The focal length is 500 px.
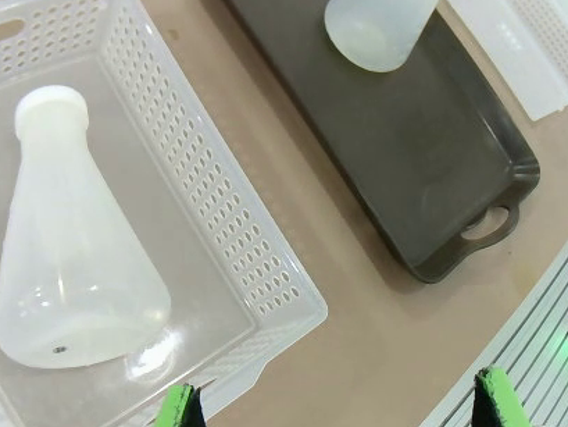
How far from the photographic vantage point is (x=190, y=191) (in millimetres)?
362

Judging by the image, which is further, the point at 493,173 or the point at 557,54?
the point at 557,54

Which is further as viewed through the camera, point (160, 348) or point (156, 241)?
point (156, 241)

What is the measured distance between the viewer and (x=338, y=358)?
1.271 ft

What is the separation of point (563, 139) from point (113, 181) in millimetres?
644

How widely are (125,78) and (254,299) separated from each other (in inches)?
7.69

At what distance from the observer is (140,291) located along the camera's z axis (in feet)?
0.834

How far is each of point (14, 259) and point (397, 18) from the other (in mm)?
394

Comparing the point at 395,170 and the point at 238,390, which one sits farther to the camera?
the point at 395,170

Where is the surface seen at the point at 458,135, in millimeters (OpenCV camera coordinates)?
(200, -92, 551)

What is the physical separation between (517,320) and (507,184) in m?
0.247

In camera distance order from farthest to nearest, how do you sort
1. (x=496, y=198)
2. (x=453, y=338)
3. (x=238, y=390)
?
(x=496, y=198), (x=453, y=338), (x=238, y=390)

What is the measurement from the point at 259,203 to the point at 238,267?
2.49 inches

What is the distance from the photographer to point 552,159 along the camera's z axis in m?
0.641

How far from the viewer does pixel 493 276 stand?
504 mm

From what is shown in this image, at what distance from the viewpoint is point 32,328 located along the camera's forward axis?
22.4 centimetres

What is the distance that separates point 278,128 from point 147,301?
233mm

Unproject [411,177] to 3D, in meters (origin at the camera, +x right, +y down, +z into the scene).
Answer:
(0.127, -0.037, 0.489)

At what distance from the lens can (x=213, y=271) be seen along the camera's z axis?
0.368 meters

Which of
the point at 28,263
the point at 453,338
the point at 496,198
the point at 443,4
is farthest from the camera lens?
the point at 443,4

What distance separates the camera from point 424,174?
500mm

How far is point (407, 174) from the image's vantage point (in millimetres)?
488

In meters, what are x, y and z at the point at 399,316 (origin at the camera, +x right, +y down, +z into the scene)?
(0.101, 0.090, 0.428)
